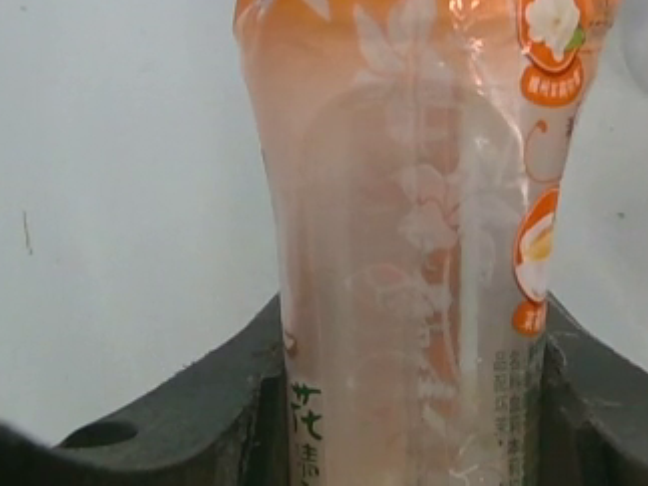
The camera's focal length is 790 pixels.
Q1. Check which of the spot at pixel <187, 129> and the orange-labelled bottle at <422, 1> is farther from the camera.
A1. spot at pixel <187, 129>

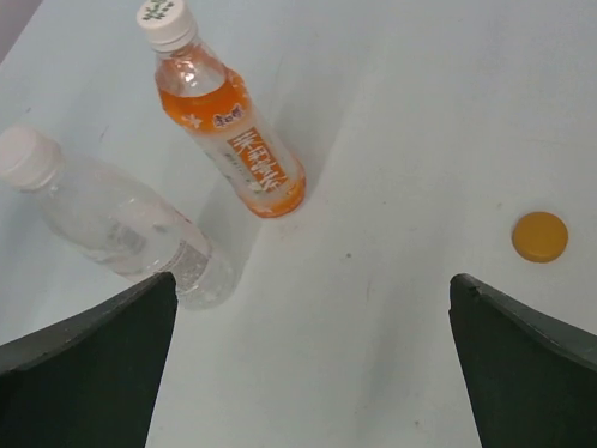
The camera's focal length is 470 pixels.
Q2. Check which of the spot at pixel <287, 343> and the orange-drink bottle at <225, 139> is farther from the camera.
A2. spot at pixel <287, 343>

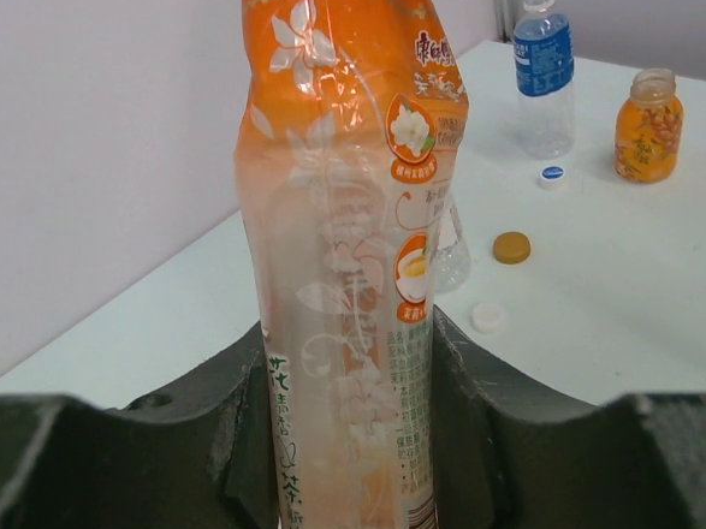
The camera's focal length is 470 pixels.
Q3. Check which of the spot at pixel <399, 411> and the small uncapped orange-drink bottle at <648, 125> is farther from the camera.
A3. small uncapped orange-drink bottle at <648, 125>

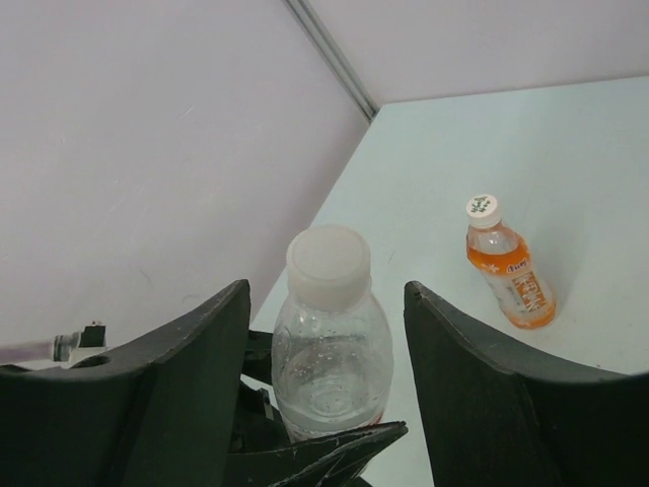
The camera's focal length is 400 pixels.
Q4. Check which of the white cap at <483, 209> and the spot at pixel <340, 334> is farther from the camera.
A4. white cap at <483, 209>

